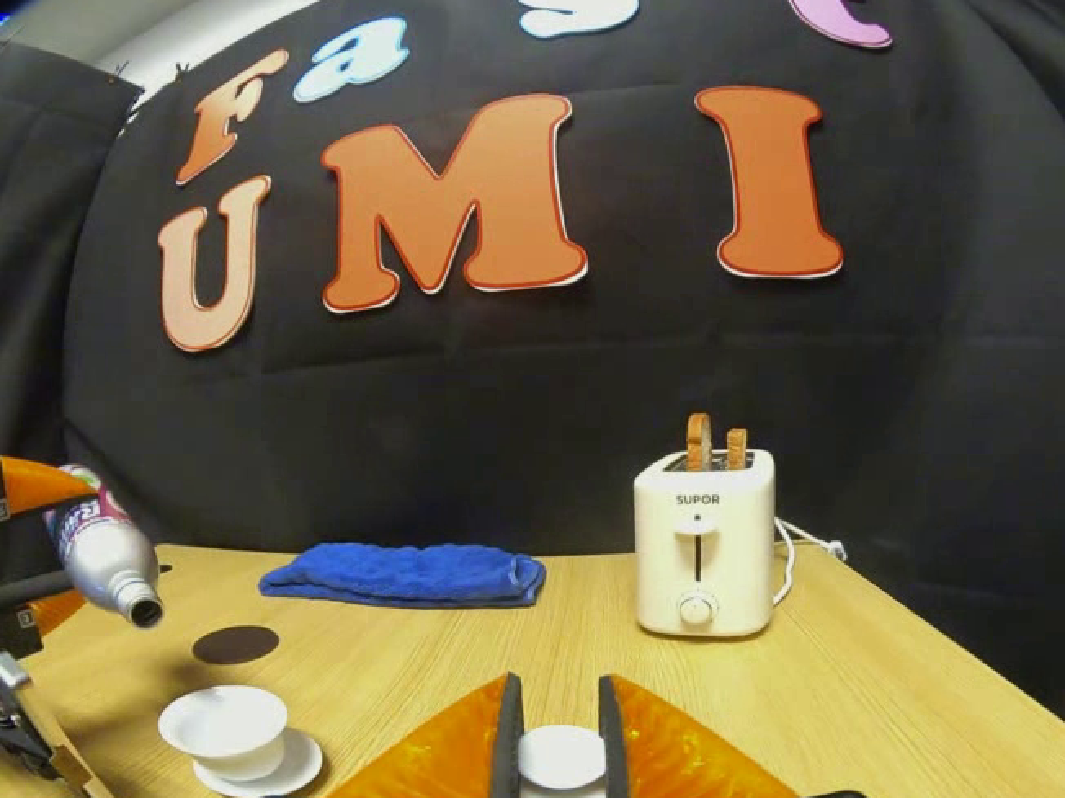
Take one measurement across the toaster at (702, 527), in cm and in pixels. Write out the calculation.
True size ≈ 12.2 cm
Opposite edges: (632, 529), (776, 526)
Size in pixels = √((776 − 632)² + (529 − 526)²) = 144 px
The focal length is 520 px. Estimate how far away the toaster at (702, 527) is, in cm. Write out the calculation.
Distance from the camera = focal length × true size / size in pixels = 520 × 12.2 / 144 = 44.1 cm
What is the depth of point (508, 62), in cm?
53.7
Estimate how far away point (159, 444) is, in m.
0.79
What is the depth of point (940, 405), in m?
0.53
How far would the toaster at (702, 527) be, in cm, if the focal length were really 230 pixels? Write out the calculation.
Distance from the camera = focal length × true size / size in pixels = 230 × 12.2 / 144 = 19.5 cm
